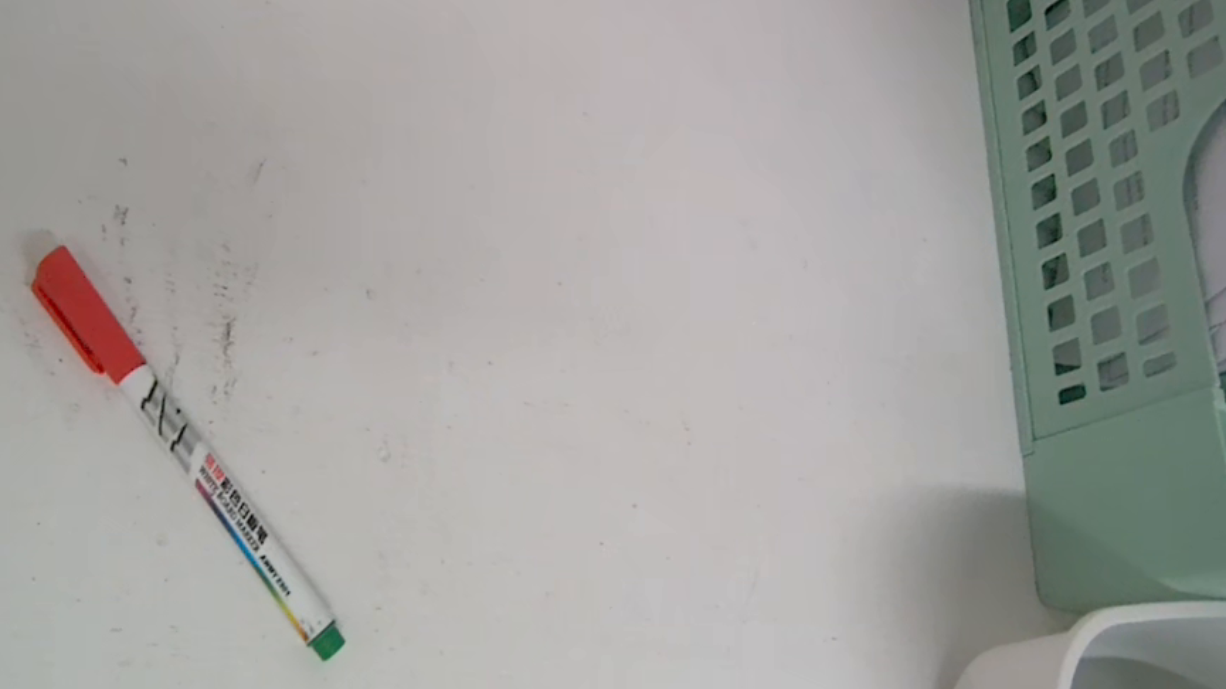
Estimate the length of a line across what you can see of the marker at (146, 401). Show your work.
Real span ≈ 14.2 cm
Edge pixels: (43, 260), (332, 657)
Span in pixels = sqrt((332 - 43)^2 + (657 - 260)^2) = 491 px
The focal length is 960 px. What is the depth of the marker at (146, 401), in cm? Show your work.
Depth = focal length * real span / span in pixels = 960 * 14.2 / 491 = 27.8 cm
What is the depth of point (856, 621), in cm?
38.0
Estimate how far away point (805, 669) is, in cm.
36.4
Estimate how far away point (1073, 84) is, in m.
0.474
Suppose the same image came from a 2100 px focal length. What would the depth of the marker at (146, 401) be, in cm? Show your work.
Depth = focal length * real span / span in pixels = 2100 * 14.2 / 491 = 60.7 cm
